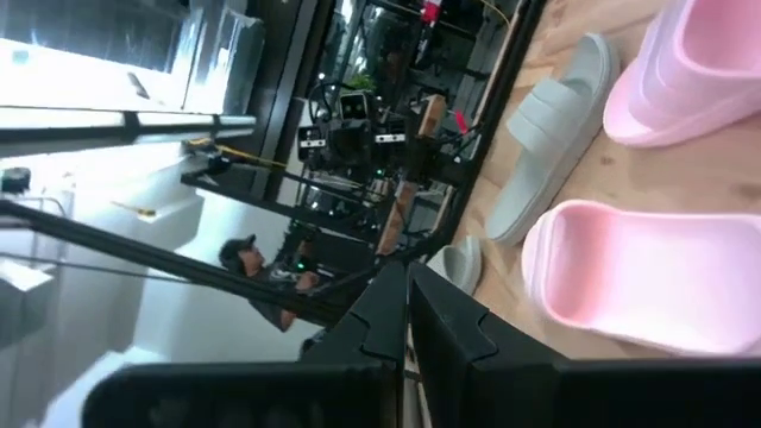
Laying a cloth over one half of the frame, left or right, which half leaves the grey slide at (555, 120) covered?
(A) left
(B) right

B

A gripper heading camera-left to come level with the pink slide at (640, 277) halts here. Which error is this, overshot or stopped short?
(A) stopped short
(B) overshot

B

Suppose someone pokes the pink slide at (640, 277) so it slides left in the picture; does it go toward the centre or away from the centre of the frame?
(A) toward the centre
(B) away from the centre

A

